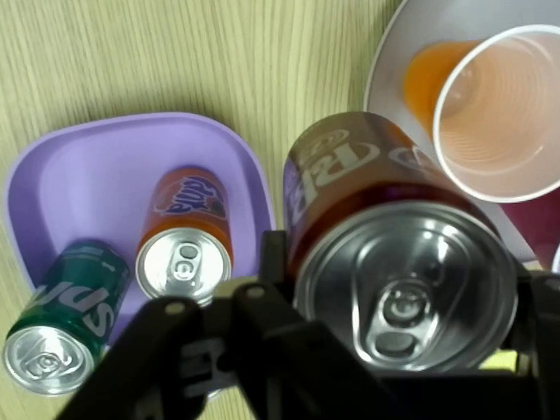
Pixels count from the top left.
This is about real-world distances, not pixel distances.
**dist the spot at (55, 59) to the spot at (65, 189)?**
9.2 cm

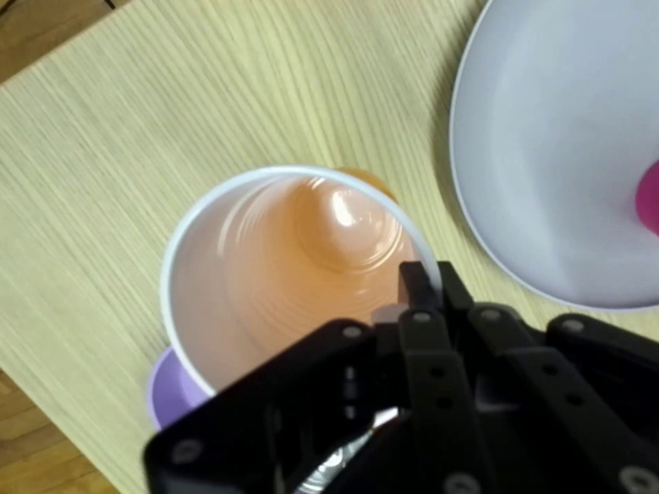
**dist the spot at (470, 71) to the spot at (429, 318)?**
22.5 cm

